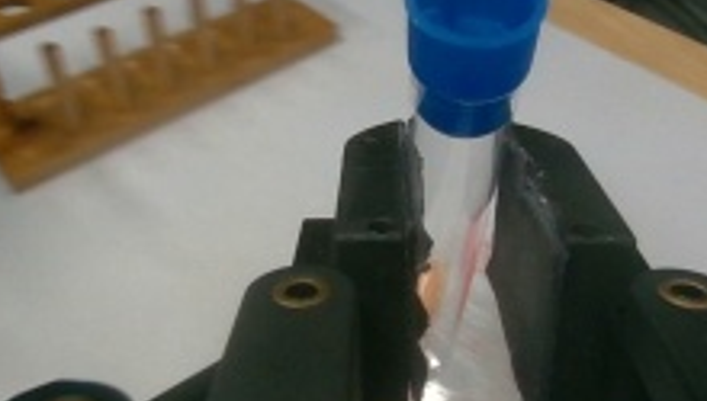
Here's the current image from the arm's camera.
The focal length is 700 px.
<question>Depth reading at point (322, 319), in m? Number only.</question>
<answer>0.067</answer>
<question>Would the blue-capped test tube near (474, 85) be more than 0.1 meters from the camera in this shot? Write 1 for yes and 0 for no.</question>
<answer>0</answer>
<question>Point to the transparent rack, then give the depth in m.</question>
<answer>not in frame</answer>
